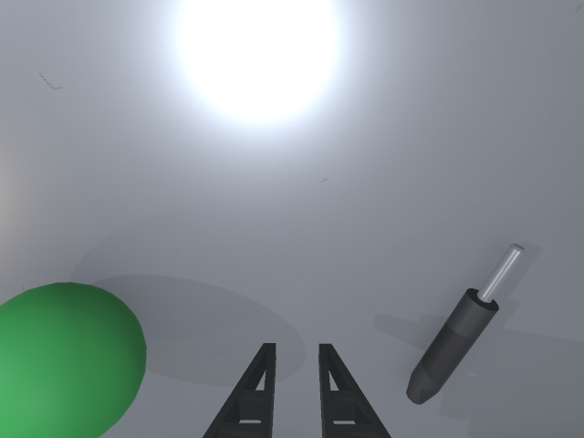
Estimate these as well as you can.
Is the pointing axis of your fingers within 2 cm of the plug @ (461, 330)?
Nope
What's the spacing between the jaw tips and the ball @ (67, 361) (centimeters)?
I estimate 4.9 cm.
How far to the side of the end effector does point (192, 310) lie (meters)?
It comes to 0.031 m to the left.
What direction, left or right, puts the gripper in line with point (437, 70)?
That's right.
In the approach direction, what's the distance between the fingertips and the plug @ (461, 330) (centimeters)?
About 1.6 cm along the axis.
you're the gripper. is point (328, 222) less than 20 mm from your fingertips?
Nope
